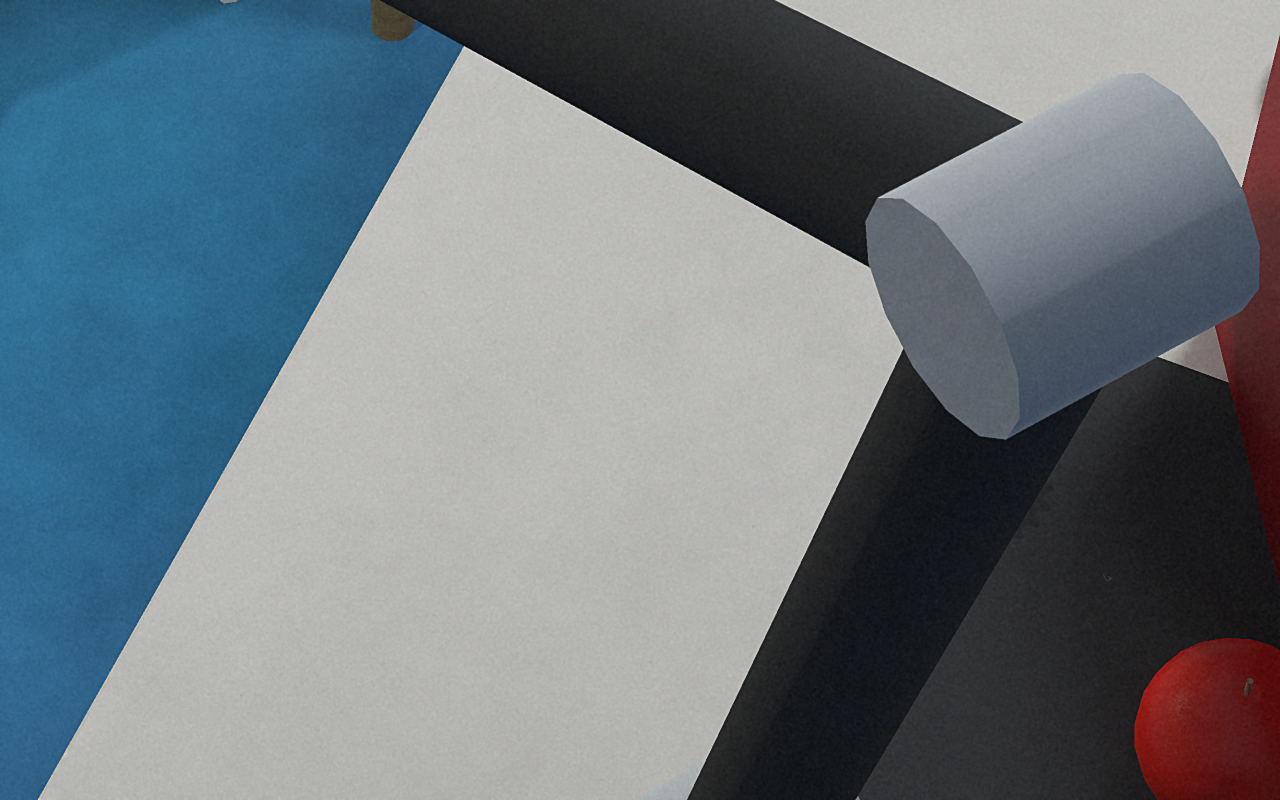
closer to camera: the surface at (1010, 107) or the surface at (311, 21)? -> surface at (1010, 107)
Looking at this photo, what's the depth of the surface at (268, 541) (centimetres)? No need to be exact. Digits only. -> 185
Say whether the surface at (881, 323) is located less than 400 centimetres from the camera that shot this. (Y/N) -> Y
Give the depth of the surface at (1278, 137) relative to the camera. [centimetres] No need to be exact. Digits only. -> 177
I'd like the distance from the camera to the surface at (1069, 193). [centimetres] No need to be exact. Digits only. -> 113
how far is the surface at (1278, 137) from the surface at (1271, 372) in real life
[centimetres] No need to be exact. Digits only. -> 11
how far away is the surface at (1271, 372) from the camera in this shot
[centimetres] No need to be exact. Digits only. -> 183
